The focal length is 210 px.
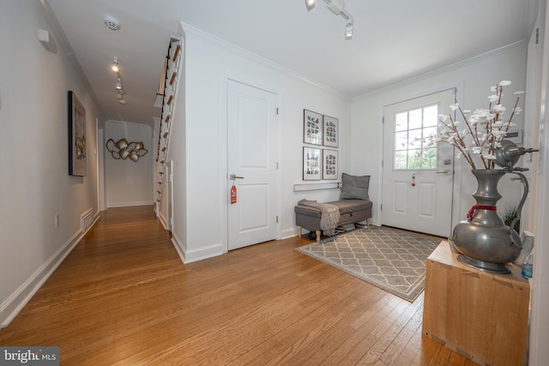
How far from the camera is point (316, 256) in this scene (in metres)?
2.29

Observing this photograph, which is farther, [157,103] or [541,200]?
[157,103]

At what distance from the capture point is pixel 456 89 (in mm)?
2846

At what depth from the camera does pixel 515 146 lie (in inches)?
38.3

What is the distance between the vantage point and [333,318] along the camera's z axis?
1.32m

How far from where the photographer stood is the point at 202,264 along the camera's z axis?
6.93 ft

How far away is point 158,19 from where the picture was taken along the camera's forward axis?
206cm

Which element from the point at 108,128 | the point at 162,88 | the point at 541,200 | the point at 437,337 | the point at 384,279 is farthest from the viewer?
the point at 108,128

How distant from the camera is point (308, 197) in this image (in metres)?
3.36

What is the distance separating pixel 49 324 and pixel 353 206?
10.8 feet

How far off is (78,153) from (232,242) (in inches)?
98.8

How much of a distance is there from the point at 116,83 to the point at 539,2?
17.0ft

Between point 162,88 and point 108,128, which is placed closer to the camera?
point 162,88

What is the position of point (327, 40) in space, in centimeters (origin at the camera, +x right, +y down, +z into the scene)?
(61, -164, 237)

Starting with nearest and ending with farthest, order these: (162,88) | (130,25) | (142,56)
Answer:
(130,25), (142,56), (162,88)

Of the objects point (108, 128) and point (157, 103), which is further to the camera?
point (108, 128)

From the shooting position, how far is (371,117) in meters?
3.77

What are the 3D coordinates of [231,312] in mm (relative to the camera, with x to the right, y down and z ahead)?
(-290, 867, 1377)

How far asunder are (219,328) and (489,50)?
409 cm

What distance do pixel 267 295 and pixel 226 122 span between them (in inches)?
72.8

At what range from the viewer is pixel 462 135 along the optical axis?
1.29 metres

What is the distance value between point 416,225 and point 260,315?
9.84 feet

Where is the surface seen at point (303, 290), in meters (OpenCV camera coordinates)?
(0.23, 0.85, 1.64)
